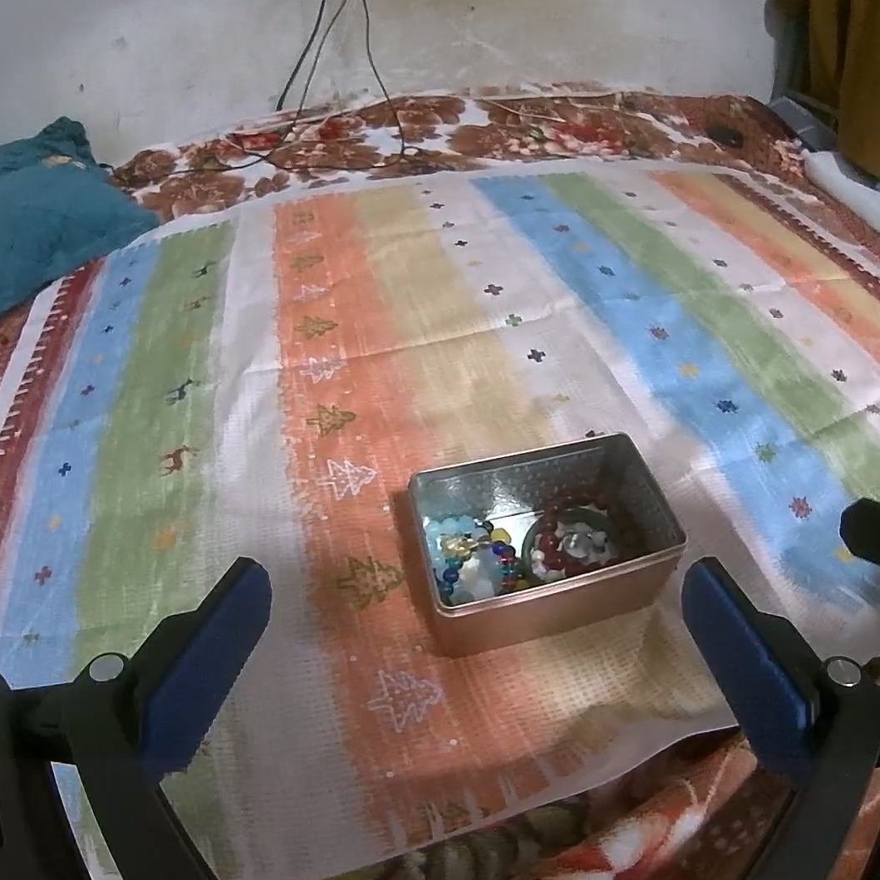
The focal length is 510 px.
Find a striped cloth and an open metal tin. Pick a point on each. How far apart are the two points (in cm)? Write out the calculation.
Striped cloth: at (675, 341), depth ≈ 48.5 cm
Open metal tin: at (546, 611), depth ≈ 25.6 cm
Gap in the image plane ≈ 24.6 cm
Depth gap = 48.5 - 25.6 = 22.9 cm
Straight-line distance = sqrt(gap in the image plane^2 + depth gap^2) = sqrt(24.6^2 + 22.9^2) = 33.6 cm
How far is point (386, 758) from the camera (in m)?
0.23
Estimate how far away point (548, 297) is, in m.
0.53
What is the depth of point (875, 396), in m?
0.43
